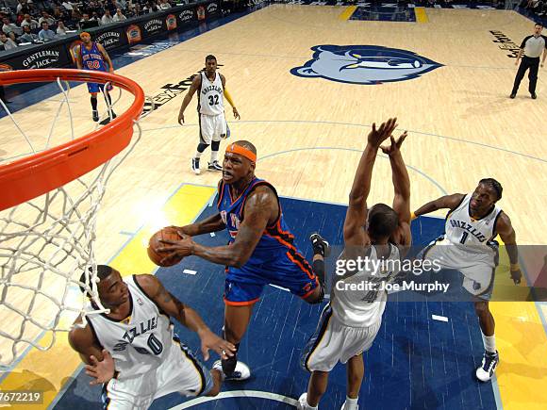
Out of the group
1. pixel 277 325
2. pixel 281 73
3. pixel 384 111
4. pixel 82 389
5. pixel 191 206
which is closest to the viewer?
pixel 82 389

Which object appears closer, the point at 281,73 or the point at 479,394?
the point at 479,394

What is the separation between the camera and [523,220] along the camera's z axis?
5.66 m

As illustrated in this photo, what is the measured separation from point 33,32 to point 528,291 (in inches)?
621

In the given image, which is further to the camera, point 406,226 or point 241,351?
point 241,351

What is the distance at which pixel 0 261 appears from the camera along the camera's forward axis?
499 cm

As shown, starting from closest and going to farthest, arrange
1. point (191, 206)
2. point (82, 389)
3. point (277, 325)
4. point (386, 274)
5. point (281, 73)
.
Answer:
point (386, 274)
point (82, 389)
point (277, 325)
point (191, 206)
point (281, 73)

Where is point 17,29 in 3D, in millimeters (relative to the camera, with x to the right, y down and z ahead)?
(-8071, -5529, 13702)

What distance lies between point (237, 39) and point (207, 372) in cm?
1511

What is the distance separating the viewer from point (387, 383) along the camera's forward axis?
3.54 metres

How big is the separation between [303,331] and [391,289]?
891 mm

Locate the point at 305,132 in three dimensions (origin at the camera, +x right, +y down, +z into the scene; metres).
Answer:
(0.61, -1.40, 8.38)

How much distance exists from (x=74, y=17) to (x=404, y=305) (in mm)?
16534

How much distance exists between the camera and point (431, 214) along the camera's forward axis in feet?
19.0

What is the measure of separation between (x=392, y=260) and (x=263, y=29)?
17.2m

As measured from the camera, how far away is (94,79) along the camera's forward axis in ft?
10.3

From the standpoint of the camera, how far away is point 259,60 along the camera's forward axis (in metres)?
13.4

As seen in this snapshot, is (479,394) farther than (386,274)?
Yes

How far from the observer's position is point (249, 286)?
335cm

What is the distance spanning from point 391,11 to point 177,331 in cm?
2311

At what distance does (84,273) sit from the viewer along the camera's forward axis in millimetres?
2447

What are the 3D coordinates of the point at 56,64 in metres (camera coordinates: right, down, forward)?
(-5.97, -3.86, 11.94)

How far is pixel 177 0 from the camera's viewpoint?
799 inches
